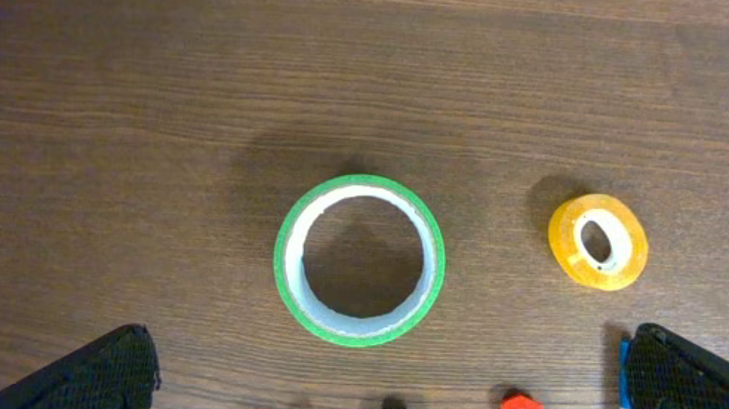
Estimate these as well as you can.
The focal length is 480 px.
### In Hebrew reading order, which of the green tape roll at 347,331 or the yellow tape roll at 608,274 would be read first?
the yellow tape roll

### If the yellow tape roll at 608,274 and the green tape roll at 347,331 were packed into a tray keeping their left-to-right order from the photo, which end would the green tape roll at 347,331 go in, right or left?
left

